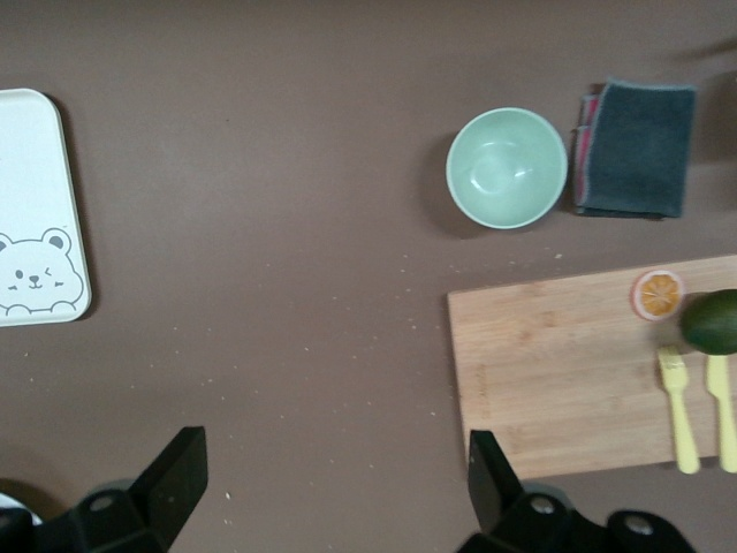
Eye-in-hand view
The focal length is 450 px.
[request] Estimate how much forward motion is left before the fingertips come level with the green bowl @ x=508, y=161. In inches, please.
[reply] 13.4 inches
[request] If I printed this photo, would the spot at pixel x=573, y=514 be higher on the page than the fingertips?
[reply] no
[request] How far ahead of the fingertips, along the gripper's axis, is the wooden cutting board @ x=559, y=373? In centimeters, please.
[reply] 34.1 centimeters
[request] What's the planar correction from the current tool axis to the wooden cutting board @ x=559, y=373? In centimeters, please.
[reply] 23.2 centimeters right; 9.1 centimeters down
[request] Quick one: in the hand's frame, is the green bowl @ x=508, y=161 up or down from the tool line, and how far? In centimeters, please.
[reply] 14.9 centimeters up
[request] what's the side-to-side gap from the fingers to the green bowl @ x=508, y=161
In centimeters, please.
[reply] 16.4 centimeters right
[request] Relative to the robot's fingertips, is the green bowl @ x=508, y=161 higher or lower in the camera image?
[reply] higher
